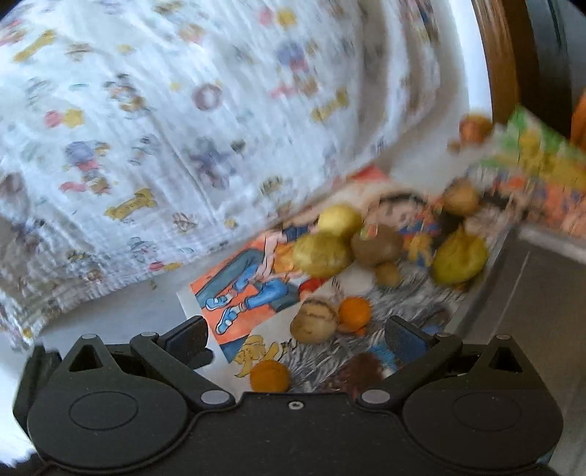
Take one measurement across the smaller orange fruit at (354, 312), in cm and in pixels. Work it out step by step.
Real span ≈ 3.6 cm
Edge pixels: (354, 332), (355, 297)
Span in the image = √((355 - 354)² + (332 - 297)²) = 35 px
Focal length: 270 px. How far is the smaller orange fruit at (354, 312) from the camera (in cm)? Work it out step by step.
Depth = focal length × real span / span in the image = 270 × 3.6 / 35 = 27.8 cm
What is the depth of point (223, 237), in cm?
38.6
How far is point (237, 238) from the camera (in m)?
0.401
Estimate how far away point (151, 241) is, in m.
0.345
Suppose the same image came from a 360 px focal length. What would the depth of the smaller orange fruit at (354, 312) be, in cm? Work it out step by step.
Depth = focal length × real span / span in the image = 360 × 3.6 / 35 = 37.0 cm
